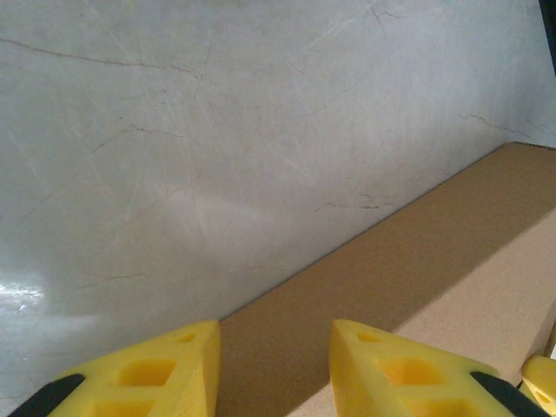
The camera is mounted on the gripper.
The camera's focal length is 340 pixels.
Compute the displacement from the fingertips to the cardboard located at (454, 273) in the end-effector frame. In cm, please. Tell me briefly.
It's 6 cm right, 0 cm up and 2 cm forward.
